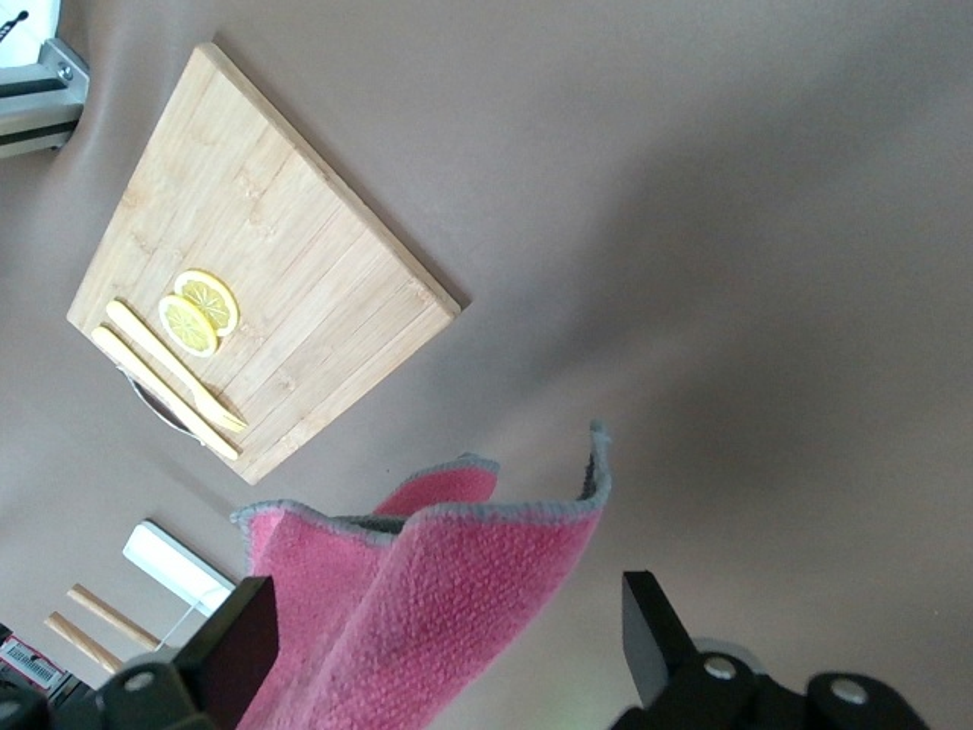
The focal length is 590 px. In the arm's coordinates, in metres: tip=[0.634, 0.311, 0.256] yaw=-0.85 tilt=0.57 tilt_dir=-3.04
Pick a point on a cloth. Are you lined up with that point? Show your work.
Cloth: at (411, 610)
Going straight down, the gripper lands at: (451, 581)
Offset right in the picture ≈ -0.007 m
Offset up in the picture ≈ -0.003 m
Picture right, in the arm's axes = (cos(yaw), sin(yaw)) = (cos(-0.85), sin(-0.85)) = (0.660, -0.751)
Picture up, in the arm's axes = (-sin(yaw), cos(yaw)) = (0.751, 0.660)
Move = offset right × picture right + offset up × picture up = -0.007 × (0.660, -0.751) + (-0.003) × (0.751, 0.660) = (-0.007, 0.003) m
New position = tip + move = (0.634, 0.311) + (-0.007, 0.003) = (0.627, 0.314) m
Distance to move = √((-0.007)² + 0.003²) = 0.008 m
Lined up (within 0.02 m)? 0.008 < 0.02, so yes
